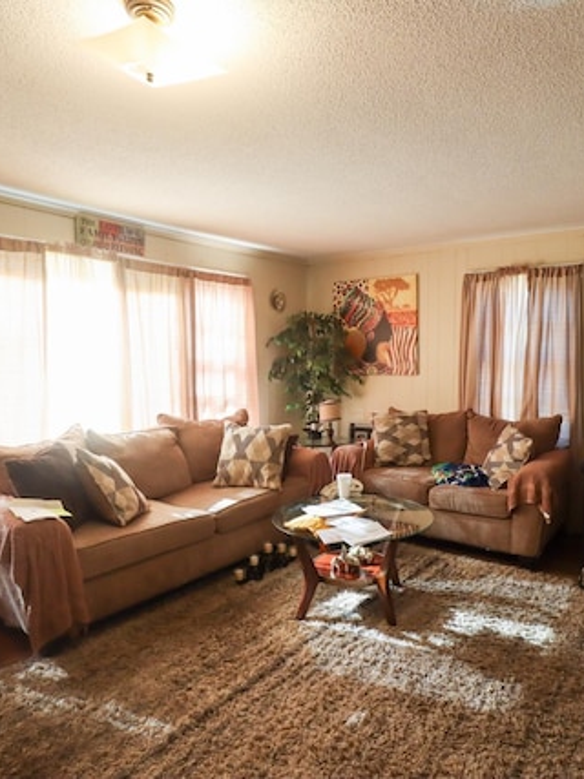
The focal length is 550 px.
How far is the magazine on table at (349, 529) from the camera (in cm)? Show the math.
Edge pixels: (317, 533), (390, 533)
Physical span ≈ 37.9 cm
Span in pixels = 390 - 317 = 73 px
Depth = focal length × physical span / span in pixels = 550 × 37.9 / 73 = 285.5 cm
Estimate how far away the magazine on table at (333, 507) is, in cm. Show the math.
Edge pixels: (304, 512), (363, 507)
Physical span ≈ 33.9 cm
Span in pixels = √((363 - 304)² + (512 - 507)²) = 59 px
Depth = focal length × physical span / span in pixels = 550 × 33.9 / 59 = 316.0 cm
